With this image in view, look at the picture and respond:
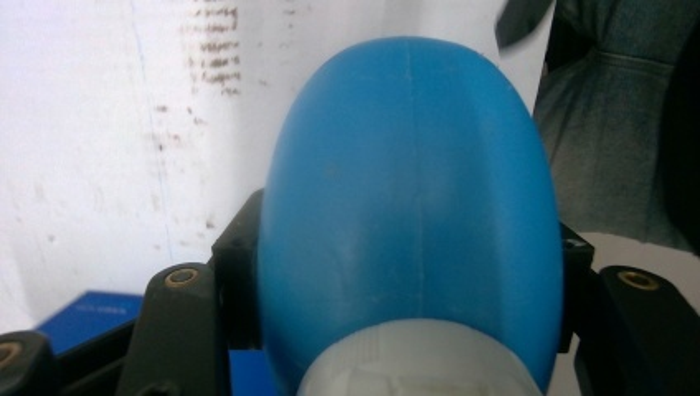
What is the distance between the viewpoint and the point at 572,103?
1.397ft

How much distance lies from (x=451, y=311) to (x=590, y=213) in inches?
18.87

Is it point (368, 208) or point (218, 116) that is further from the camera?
point (218, 116)

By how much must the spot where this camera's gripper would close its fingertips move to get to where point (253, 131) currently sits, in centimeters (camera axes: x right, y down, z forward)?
(-8.7, -6.1, 17.2)

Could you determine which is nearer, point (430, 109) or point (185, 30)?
point (430, 109)

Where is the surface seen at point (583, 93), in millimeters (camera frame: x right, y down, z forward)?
(273, -123, 416)

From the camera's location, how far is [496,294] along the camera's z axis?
0.066 meters

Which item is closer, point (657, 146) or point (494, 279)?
point (494, 279)

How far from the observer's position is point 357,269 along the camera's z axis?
67 mm

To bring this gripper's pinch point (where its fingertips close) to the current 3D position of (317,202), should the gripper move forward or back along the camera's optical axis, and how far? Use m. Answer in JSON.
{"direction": "back", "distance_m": 0.043}

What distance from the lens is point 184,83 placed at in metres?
0.276

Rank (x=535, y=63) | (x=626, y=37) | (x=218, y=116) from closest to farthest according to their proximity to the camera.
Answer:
(x=535, y=63), (x=218, y=116), (x=626, y=37)

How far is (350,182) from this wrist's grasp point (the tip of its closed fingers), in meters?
0.047

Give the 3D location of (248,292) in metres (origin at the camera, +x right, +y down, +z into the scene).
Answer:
(-0.023, 0.021, 0.080)

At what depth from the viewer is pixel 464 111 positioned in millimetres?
72

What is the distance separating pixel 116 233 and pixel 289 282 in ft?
1.068

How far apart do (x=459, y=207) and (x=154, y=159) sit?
298 millimetres

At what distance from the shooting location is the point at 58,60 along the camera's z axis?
27.6cm

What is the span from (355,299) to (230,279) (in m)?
0.031

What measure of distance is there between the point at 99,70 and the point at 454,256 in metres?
0.321

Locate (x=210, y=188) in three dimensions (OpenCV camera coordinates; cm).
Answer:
(-11.9, -0.8, 30.5)

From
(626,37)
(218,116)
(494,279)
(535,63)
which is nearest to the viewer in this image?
(494,279)

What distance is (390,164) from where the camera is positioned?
69 mm

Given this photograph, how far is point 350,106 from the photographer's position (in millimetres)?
74

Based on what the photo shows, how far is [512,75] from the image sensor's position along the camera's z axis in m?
0.260

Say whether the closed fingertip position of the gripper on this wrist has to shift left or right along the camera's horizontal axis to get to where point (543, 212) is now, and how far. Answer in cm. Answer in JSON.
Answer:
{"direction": "right", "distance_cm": 2.9}

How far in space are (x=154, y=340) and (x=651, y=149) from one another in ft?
1.622
